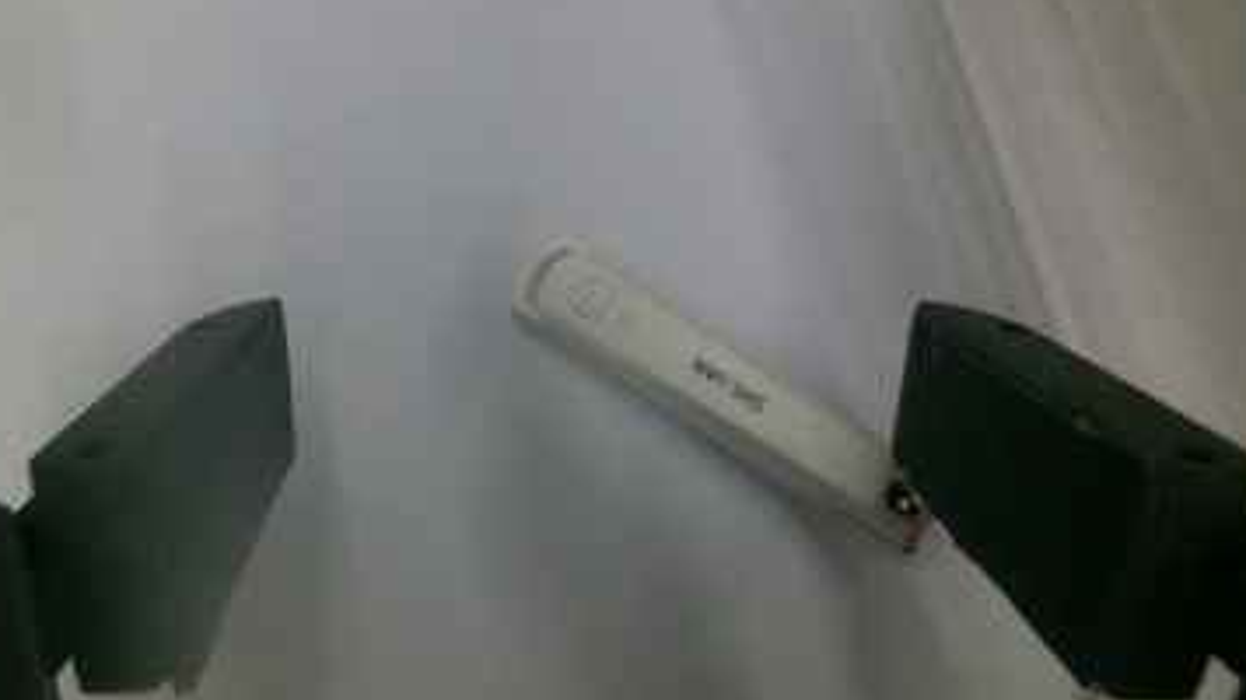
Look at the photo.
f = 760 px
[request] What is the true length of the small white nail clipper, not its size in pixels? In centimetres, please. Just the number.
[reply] 7.2
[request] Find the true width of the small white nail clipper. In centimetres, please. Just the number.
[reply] 1.3
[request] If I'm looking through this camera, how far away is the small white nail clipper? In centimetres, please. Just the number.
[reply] 11.5
